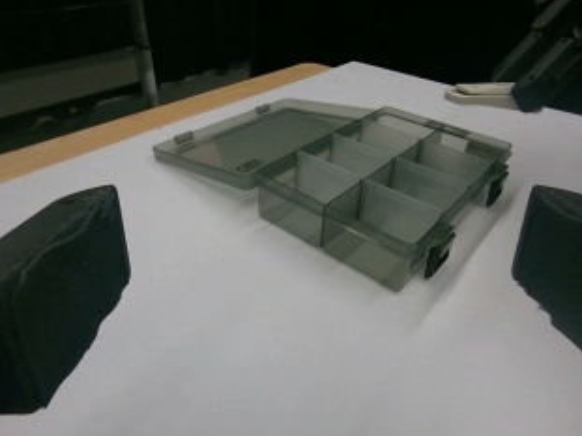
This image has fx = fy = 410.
**Nearer to camera: the spot at pixel (401, 221), or the spot at pixel (128, 150)?**
spot at pixel (401, 221)

**Nearer to camera: the spot at pixel (511, 216), or the spot at pixel (573, 38)?**
spot at pixel (573, 38)

**Nearer to camera: the spot at pixel (231, 120), or the spot at pixel (291, 324)?**
spot at pixel (291, 324)

**How far off is the spot at pixel (345, 350) from whoever took this picture, in centimeters? Just the number.**
22.7

